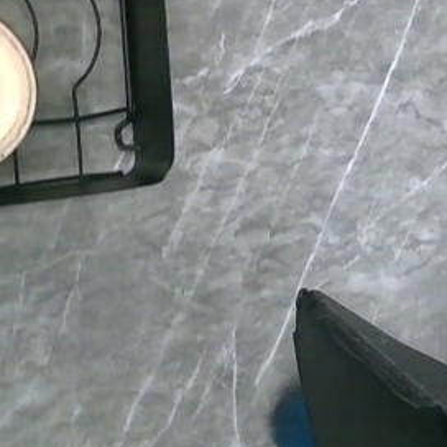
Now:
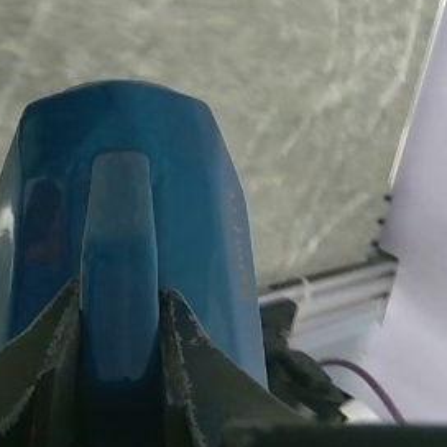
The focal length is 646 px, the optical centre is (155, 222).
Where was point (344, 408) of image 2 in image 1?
out of view
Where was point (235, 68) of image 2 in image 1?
out of view
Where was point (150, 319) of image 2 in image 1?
moved
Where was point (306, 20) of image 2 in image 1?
out of view
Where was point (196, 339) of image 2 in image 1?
on the gripper
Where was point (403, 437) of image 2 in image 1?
on the gripper
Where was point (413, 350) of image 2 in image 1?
out of view
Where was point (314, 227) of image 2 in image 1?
out of view
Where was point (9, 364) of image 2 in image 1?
on the gripper
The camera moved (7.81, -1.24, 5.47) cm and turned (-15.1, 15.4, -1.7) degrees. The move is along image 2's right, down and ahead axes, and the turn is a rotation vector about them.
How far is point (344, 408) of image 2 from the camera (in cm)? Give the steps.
Same point in image 1: out of view, so can't triangulate
Depth ≈ 51.8 cm
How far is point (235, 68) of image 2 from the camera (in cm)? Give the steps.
Same point in image 1: out of view, so can't triangulate
Depth ≈ 51.0 cm
